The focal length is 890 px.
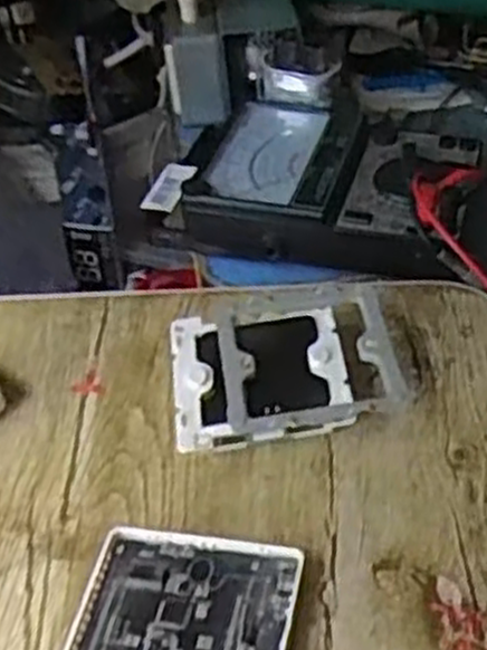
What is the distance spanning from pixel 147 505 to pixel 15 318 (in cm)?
15.9

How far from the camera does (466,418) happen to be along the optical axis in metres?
0.435

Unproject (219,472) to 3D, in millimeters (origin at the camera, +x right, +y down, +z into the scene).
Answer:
(-11, 71, 434)

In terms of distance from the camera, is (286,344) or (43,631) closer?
(43,631)

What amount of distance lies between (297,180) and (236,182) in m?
0.037

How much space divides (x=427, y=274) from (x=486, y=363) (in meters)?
0.072

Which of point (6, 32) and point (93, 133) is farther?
point (6, 32)

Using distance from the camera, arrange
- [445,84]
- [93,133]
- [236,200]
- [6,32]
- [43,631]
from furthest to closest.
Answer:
[6,32], [93,133], [445,84], [236,200], [43,631]

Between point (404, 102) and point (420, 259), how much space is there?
200 millimetres

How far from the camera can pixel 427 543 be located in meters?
0.391

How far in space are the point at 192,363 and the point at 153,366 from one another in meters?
0.049

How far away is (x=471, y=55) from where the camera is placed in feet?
2.219

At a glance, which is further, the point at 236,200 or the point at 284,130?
the point at 284,130

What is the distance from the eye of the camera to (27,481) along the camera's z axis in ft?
1.454

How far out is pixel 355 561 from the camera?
0.390 m

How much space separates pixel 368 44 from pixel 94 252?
344 millimetres

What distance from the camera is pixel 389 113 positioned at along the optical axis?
0.642 meters

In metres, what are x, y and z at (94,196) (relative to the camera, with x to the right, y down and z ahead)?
(-0.138, -0.121, 0.852)

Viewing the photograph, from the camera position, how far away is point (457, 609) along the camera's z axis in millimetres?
368

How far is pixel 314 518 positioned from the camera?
408mm

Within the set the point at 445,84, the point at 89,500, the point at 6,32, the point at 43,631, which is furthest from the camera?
the point at 6,32

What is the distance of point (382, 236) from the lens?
0.499 metres

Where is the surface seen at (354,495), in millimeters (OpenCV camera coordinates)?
(52, 79, 412)
